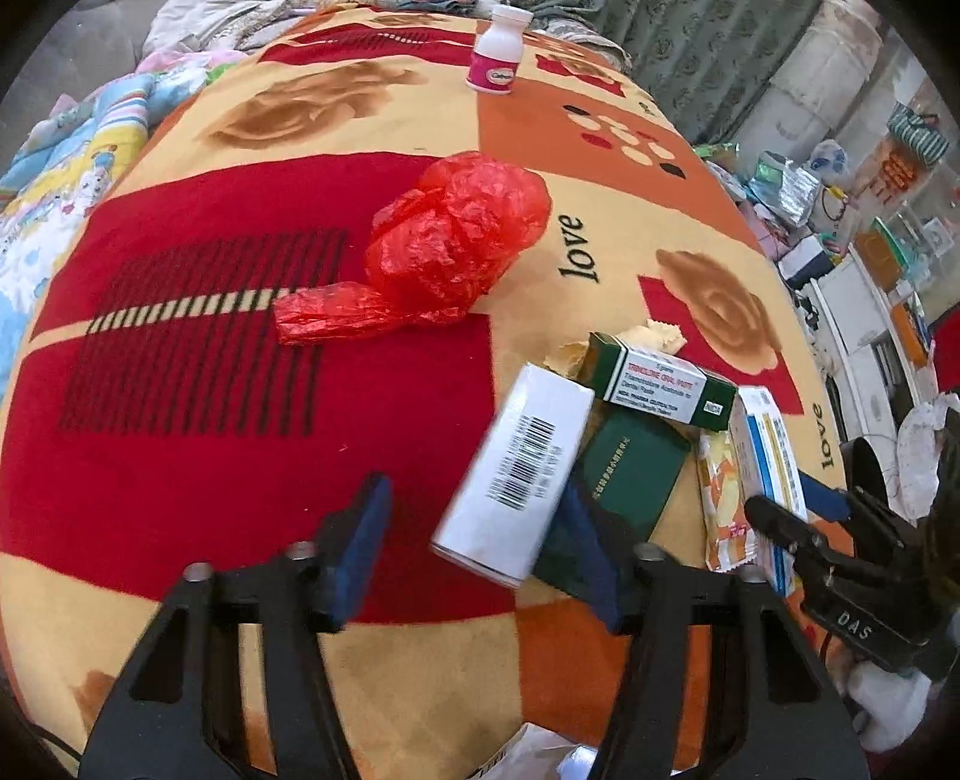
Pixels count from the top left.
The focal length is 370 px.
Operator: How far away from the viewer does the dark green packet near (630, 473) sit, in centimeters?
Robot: 14.2 cm
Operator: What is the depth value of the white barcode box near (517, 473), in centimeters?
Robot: 11.2 cm
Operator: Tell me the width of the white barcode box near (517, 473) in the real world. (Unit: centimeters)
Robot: 2.9 cm
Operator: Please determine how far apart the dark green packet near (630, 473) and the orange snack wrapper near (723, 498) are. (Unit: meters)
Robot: 0.055 m
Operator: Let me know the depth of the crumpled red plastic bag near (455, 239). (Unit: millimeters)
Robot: 128 mm
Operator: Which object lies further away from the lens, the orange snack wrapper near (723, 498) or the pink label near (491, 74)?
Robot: the pink label
